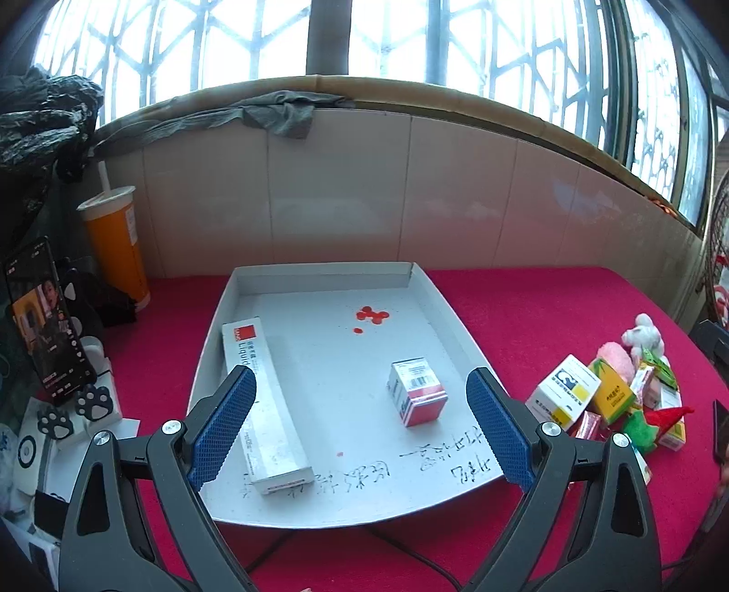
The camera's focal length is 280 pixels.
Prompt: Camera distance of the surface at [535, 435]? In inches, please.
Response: It's about 2.5 inches away.

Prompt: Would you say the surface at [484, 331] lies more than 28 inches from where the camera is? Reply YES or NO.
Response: NO

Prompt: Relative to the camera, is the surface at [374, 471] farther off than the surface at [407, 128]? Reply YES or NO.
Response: NO

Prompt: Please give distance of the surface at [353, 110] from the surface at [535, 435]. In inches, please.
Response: My estimate is 15.4 inches.

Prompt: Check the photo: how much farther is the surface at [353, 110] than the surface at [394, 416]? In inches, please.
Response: Depth difference is 3.4 inches.

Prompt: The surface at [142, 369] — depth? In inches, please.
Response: Close to 9.3 inches.

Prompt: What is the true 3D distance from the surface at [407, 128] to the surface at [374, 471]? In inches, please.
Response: Best guess: 16.0 inches.

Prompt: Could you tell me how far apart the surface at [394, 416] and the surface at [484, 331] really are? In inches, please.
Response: Roughly 7.2 inches.

